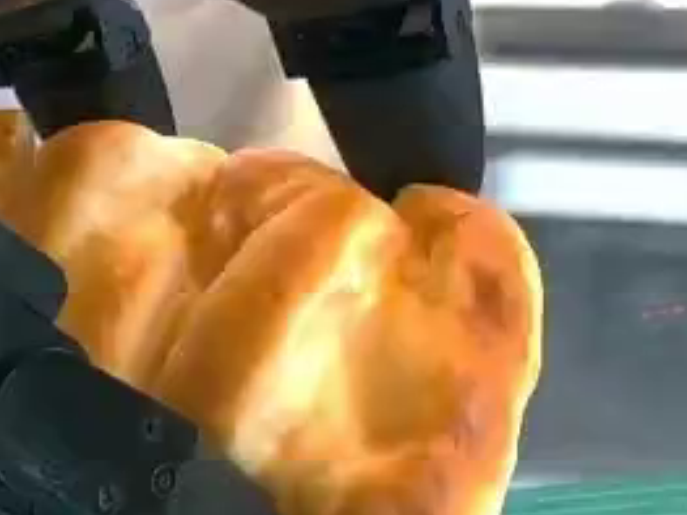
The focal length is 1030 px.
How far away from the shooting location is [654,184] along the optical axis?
3.148ft

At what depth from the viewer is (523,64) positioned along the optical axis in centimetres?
93.4

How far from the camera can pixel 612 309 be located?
1363 millimetres

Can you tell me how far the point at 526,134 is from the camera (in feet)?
3.11

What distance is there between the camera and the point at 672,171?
3.129ft

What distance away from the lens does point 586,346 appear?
138.6cm

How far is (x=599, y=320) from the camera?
1.37 meters

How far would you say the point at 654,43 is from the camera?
1.00 m

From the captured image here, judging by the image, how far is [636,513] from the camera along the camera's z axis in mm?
463
